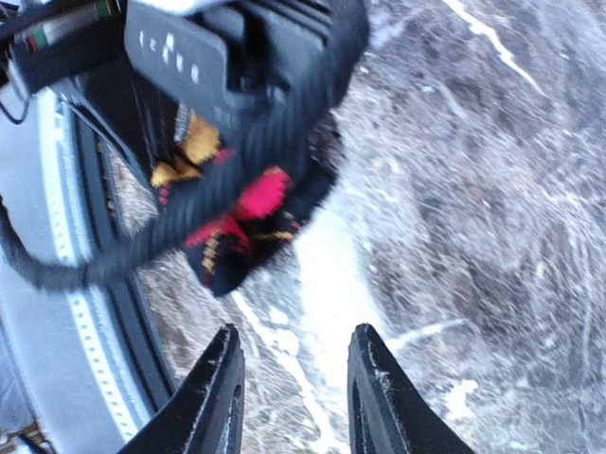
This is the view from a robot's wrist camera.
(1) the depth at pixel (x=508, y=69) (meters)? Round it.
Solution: Around 0.10 meters.
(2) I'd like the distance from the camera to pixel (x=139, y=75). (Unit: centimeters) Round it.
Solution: Pixel (x=139, y=75) sits about 10 centimeters away.
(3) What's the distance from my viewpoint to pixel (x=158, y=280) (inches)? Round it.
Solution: Roughly 8 inches.
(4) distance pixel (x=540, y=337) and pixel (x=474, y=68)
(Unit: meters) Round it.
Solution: It comes to 0.11 meters.
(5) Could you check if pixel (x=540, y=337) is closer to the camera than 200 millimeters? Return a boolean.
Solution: True
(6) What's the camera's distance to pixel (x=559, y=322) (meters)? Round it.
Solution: Its depth is about 0.10 meters.
